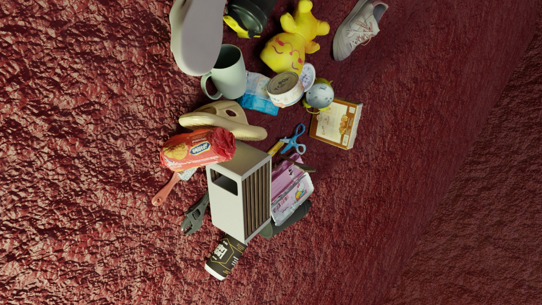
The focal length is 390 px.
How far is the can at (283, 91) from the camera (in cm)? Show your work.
Edges: (269, 97), (301, 82)
Real size across the view ≈ 8.6 cm
Apparent size = √((301 - 269)² + (97 - 82)²) = 35 px
Depth = focal length · real size / apparent size = 390 · 8.6 / 35 = 95.8 cm
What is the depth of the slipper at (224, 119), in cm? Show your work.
Edges: (180, 115), (267, 134)
Real size across the view ≈ 21.0 cm
Apparent size = √((267 - 180)² + (134 - 115)²) = 89 px
Depth = focal length · real size / apparent size = 390 · 21.0 / 89 = 92.0 cm
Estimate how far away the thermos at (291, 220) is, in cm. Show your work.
Edges: (259, 235), (311, 203)
Real size across the view ≈ 19.4 cm
Apparent size = √((311 - 259)² + (235 - 203)²) = 61 px
Depth = focal length · real size / apparent size = 390 · 19.4 / 61 = 124.0 cm
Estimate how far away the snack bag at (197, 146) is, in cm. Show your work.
Edges: (159, 157), (235, 140)
Real size across the view ≈ 16.8 cm
Apparent size = √((235 - 159)² + (157 - 140)²) = 78 px
Depth = focal length · real size / apparent size = 390 · 16.8 / 78 = 84.0 cm
